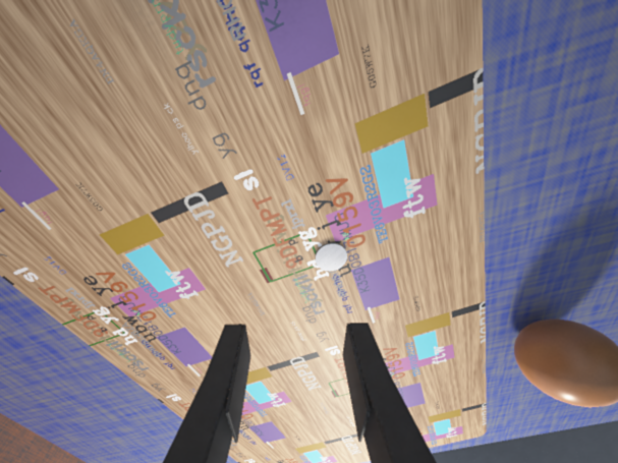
Question: how much to nudge the hand left or right for the point at [599, 203]
Answer in inches.
Answer: right: 8.4

Question: in the cam frame, jaws up or down toward the ball
Answer: down

Question: to reach the ball do the jaws go right? Reply YES or NO.
Answer: YES

